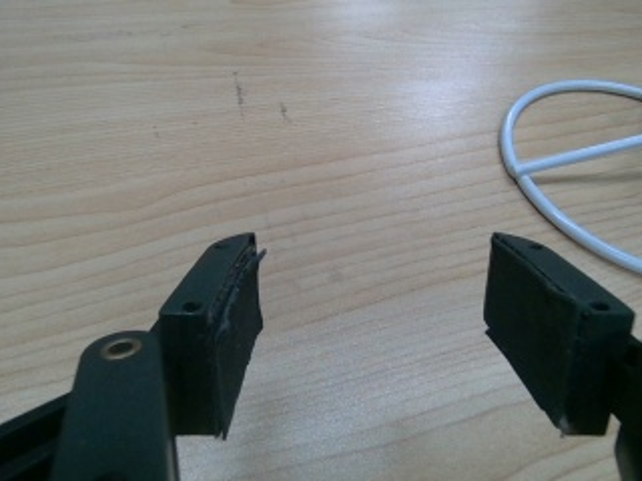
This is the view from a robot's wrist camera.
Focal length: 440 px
Depth of point (x=518, y=93) from the viewer?
1: 0.355 meters 2: 0.242 meters
Answer: 2
Work out how far point (x=175, y=337) is from the camera's viewpoint.
1: 0.032 meters 2: 0.070 meters 3: 0.014 meters
Answer: 2
depth of point (x=456, y=207)
1: 0.280 meters 2: 0.086 meters 3: 0.127 meters 4: 0.189 meters
Answer: 4
Estimate the distance that separates point (x=598, y=443) and point (x=324, y=113).
1: 0.376 meters 2: 0.177 meters
Answer: 2
Which of point (x=598, y=443) and point (x=324, y=113) is the camera farther from?
1: point (x=324, y=113) 2: point (x=598, y=443)
Answer: 1
How far does point (x=313, y=331) lie from the point of view of this shot?
1: 0.151 meters 2: 0.087 meters 3: 0.050 meters
Answer: 1
